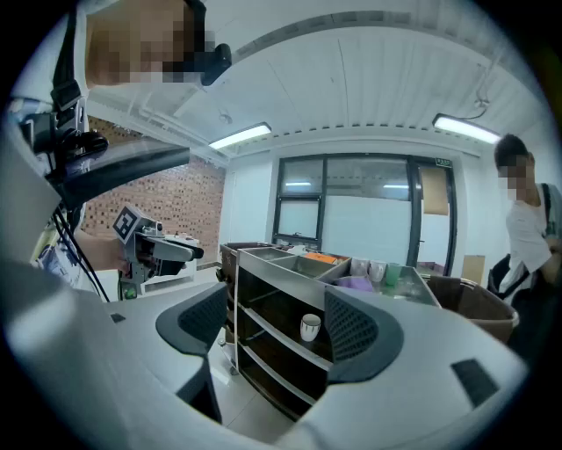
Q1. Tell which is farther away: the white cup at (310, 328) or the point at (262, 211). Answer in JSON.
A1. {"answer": "point at (262, 211)"}

